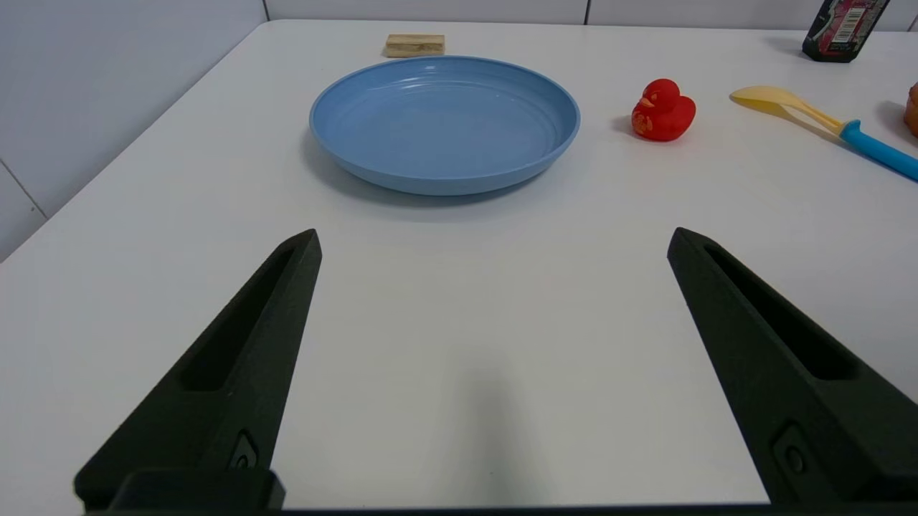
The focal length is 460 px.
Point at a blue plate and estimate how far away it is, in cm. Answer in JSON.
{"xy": [444, 121], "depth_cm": 37.5}
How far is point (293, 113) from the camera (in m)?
0.401
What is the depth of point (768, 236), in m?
0.282
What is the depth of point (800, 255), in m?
0.269
